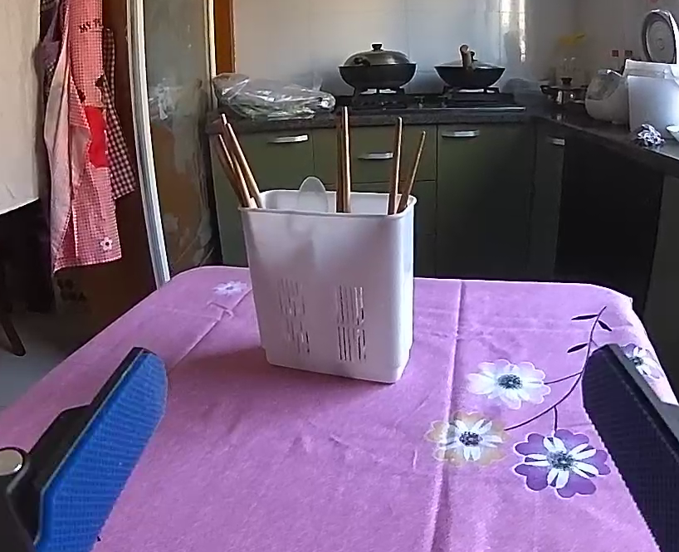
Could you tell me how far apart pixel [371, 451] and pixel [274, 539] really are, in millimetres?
approximately 106 mm
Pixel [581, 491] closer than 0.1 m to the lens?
no
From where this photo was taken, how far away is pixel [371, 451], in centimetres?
approximately 37.1 cm
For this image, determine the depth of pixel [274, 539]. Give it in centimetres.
approximately 29.7 cm
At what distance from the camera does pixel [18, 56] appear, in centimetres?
approximately 109.2 cm
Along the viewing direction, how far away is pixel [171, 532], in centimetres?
approximately 29.9 cm
